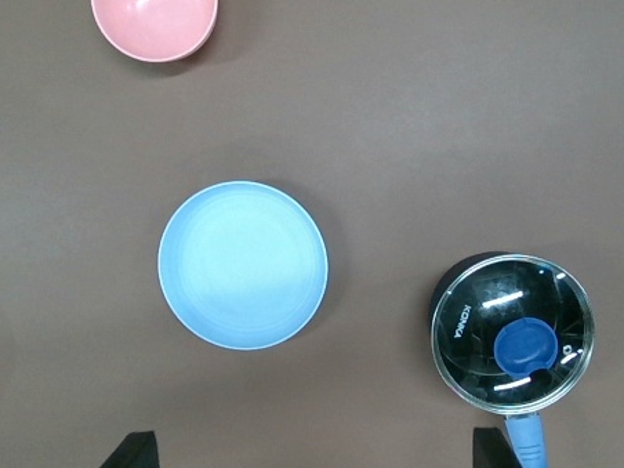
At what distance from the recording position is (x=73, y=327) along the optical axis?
0.682 metres

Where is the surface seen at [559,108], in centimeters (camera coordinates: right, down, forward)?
(28.6, -14.5, 59.8)

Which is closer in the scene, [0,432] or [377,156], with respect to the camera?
[377,156]

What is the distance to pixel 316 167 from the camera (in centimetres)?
64.0

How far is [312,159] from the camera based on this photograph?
2.099 ft

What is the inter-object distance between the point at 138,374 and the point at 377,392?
298 millimetres

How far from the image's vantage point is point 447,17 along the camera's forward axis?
60.5cm

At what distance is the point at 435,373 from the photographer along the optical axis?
640mm

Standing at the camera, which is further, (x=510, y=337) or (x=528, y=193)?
(x=528, y=193)

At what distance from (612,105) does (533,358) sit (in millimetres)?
307

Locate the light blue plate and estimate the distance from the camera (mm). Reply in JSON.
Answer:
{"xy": [240, 267], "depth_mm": 644}

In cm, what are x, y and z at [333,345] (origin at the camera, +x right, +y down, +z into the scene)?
(2.7, 13.7, 65.2)

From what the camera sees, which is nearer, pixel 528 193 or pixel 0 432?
pixel 528 193

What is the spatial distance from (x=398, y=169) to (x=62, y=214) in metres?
0.411

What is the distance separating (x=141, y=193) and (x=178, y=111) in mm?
110

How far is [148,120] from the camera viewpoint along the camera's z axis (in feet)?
2.147

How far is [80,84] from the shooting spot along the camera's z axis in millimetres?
658

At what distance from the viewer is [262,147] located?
64.5 centimetres
